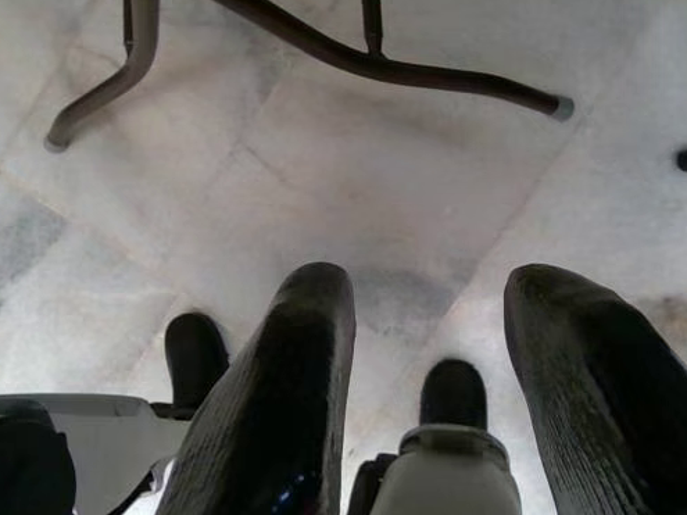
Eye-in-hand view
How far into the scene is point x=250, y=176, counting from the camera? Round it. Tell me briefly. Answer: Roughly 0.69 m.
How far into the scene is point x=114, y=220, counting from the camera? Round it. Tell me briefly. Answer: Roughly 0.71 m.
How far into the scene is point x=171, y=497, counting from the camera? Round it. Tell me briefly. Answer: Roughly 0.06 m.
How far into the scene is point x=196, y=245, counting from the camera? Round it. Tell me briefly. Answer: Roughly 0.69 m.
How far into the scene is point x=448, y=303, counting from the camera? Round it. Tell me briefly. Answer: Roughly 0.64 m.
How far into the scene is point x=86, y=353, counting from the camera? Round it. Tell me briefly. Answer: Roughly 0.71 m.
